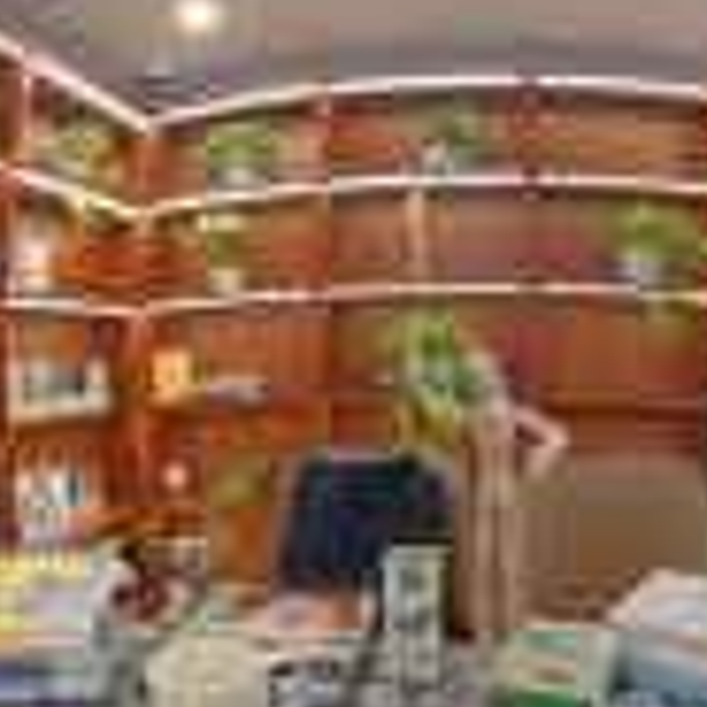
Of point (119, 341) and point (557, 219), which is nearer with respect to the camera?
point (557, 219)

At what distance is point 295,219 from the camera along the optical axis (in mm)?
2759

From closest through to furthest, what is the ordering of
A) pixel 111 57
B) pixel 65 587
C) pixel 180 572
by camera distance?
pixel 65 587 < pixel 111 57 < pixel 180 572

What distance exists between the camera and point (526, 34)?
7.781 ft

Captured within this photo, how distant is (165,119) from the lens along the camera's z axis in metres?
2.752

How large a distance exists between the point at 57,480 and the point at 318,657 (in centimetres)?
205.0

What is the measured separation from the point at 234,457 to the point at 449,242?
1251 millimetres

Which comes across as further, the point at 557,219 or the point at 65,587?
the point at 557,219

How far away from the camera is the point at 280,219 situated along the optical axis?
277.2cm

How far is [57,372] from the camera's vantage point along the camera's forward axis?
232.6 centimetres

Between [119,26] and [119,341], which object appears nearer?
[119,26]

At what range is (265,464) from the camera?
2.718m

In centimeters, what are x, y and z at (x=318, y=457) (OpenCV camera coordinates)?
(-6.9, 19.9, 130.5)

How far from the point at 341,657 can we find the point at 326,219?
2147mm

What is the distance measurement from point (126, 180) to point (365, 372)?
1397mm

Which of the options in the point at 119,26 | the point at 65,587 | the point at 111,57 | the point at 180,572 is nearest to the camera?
the point at 65,587

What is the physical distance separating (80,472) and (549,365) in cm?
186.7

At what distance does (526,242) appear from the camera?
241.2 cm

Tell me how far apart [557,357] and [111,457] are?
6.237 ft

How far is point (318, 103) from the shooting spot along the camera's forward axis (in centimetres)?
258.1

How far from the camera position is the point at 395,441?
2631mm

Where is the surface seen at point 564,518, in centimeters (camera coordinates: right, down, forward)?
(37.0, 28.4, 111.5)

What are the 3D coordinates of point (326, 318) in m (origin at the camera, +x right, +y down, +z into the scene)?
(-0.105, -0.136, 2.571)
